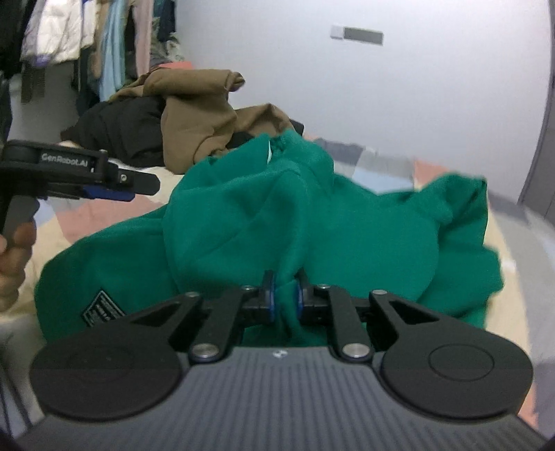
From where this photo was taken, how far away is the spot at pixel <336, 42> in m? The camera's distance to the spot at pixel <336, 42> comes out to 1.4 meters.
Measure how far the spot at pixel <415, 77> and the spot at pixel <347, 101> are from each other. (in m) The straight-line distance between the spot at pixel <415, 77> and the spot at pixel <347, 101> is 0.5 meters.
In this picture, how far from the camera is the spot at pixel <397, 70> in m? The depth of the spot at pixel <397, 70> is 1.3 meters.
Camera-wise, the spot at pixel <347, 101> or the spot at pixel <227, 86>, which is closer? In this photo, of the spot at pixel <347, 101> and the spot at pixel <227, 86>, the one closer to the camera is the spot at pixel <227, 86>.
